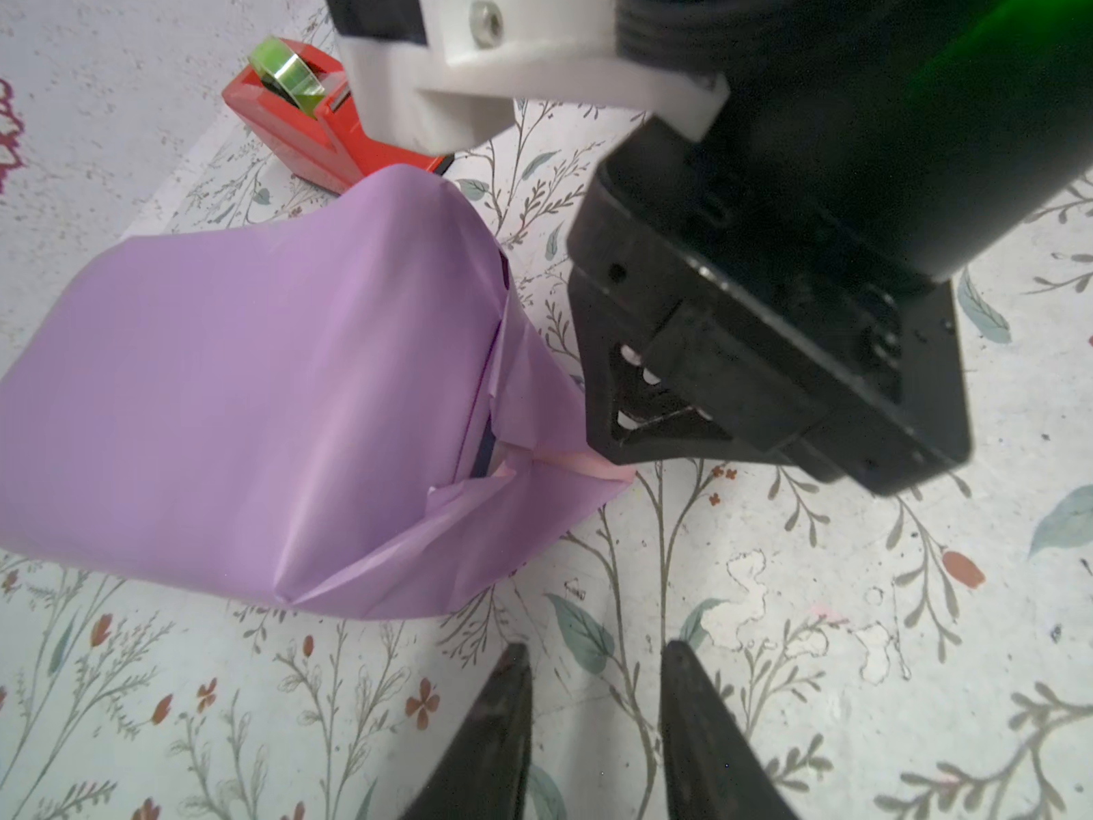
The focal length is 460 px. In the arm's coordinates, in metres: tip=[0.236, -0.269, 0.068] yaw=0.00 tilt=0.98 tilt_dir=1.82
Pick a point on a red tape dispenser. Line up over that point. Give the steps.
Red tape dispenser: at (292, 98)
Going straight down, the gripper lands at: (675, 661)
Gap right in the image ≈ -0.204 m
Gap up in the image ≈ 0.287 m
Image right, in the arm's axes = (cos(yaw), sin(yaw)) = (cos(0.00), sin(0.00)) = (1.000, 0.000)
Image up, in the arm's axes = (-sin(yaw), cos(yaw)) = (0.000, 1.000)
Move = gap right × image right + gap up × image up = -0.204 × (1.000, 0.000) + 0.287 × (0.000, 1.000) = (-0.204, 0.287) m
New position = tip + move = (0.236, -0.269) + (-0.204, 0.287) = (0.032, 0.018) m
Length of the move = √((-0.204)² + 0.287²) = 0.352 m
Already lined up (within 0.02 m)? 0.352 ≥ 0.02, so no
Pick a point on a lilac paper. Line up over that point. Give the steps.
Lilac paper: at (251, 394)
Going straight down, the gripper lands at: (675, 661)
Gap right in the image ≈ -0.101 m
Gap up in the image ≈ 0.065 m
Image right, in the arm's axes = (cos(yaw), sin(yaw)) = (cos(0.00), sin(0.00)) = (1.000, 0.000)
Image up, in the arm's axes = (-sin(yaw), cos(yaw)) = (0.000, 1.000)
Move = gap right × image right + gap up × image up = -0.101 × (1.000, 0.000) + 0.065 × (0.000, 1.000) = (-0.101, 0.065) m
New position = tip + move = (0.236, -0.269) + (-0.101, 0.065) = (0.135, -0.204) m
Length of the move = √((-0.101)² + 0.065²) = 0.120 m
Already lined up (within 0.02 m)? 0.120 ≥ 0.02, so no
